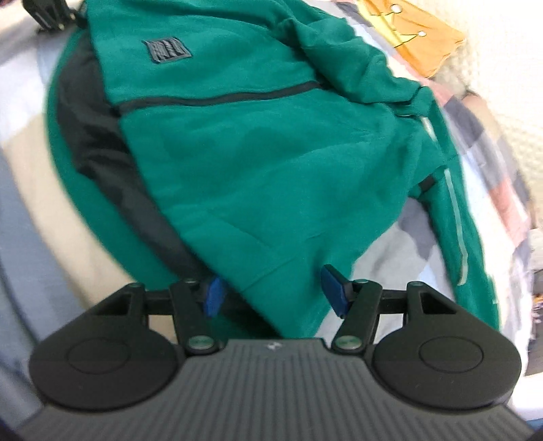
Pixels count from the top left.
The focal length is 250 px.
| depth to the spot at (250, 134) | 21.4 cm |
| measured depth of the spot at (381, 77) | 35.7 cm |
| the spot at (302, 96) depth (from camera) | 30.0 cm |
